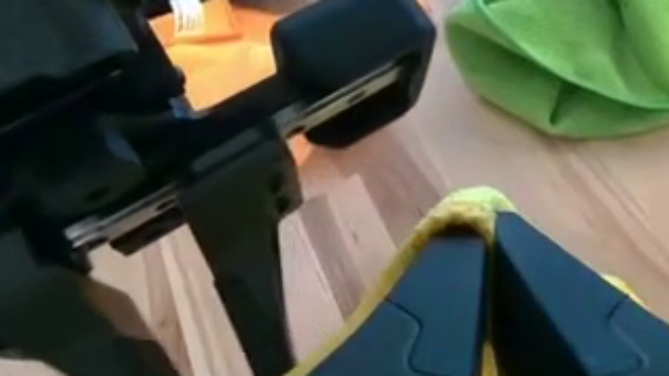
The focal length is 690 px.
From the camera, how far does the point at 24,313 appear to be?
6.56 inches

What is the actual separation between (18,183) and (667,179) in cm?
34.4

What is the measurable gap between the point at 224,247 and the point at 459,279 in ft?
0.342

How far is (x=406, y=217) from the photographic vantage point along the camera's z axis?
421 mm

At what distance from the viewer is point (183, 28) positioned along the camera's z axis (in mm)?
541

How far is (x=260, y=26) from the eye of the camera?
1.787ft

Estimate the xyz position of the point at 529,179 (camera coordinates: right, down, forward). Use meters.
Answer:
(0.119, -0.005, 0.409)

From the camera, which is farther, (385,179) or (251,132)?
(385,179)

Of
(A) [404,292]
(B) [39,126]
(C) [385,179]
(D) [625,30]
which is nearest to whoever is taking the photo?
(A) [404,292]

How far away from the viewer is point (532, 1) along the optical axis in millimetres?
410

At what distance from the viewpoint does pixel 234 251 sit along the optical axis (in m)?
0.177

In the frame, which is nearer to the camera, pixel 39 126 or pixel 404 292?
pixel 404 292

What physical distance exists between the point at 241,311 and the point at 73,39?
0.081 m

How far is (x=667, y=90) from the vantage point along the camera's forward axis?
14.83 inches

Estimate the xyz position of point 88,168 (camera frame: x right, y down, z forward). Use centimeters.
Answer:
(-5.4, -0.5, 16.0)

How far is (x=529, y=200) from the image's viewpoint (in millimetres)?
402

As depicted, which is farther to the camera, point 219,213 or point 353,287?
point 353,287

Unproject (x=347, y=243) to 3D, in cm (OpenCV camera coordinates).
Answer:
(0.9, 3.3, 42.4)

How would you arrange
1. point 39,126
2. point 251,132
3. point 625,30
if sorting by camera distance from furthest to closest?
point 625,30 → point 251,132 → point 39,126

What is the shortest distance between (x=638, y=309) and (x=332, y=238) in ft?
1.179

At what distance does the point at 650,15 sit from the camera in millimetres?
373

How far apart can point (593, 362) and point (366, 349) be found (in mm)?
21
